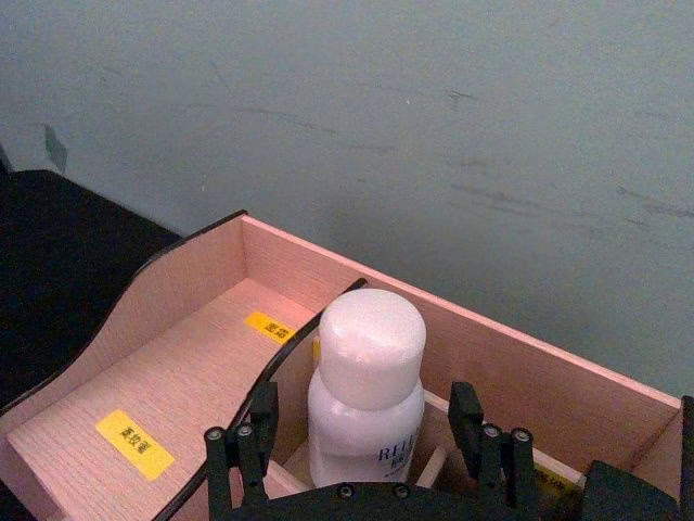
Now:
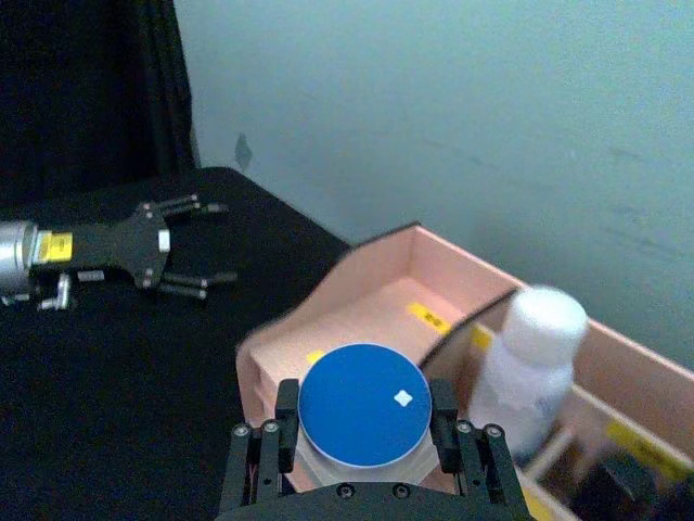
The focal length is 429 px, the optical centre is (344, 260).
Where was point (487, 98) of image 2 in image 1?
[304, 46]
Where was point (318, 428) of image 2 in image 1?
out of view
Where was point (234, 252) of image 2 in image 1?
[45, 277]
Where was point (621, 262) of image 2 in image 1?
[479, 223]
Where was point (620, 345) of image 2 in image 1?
[484, 329]
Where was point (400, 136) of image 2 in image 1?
[221, 106]
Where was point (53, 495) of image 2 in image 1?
out of view
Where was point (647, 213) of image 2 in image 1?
[496, 163]
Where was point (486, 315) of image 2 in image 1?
hidden
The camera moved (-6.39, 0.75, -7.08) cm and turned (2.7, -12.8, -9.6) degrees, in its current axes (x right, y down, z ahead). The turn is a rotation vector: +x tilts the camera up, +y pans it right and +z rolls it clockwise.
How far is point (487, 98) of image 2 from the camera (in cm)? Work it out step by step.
In image 1: (304, 46)
Lens distortion: small
With the camera's turn undone = (304, 46) rotated by (-2.7, 12.8, 9.6) degrees = (434, 72)
Parallax in x = 434 - 487 = -53 px
Pixels from centre = 434 - 344 = 90 px
Depth = (focal length · move right - pixels from centre · move ahead) / parallax = (429 · (-6.39) - 90 · (-7.08)) / (-53) = (-2741.31 - (-637.2)) / (-53) = -2104.11 / (-53) = 39.7 cm
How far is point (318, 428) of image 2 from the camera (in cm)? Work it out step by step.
In image 1: out of view, so can't triangulate
Depth by eye ≈ 14.6 cm
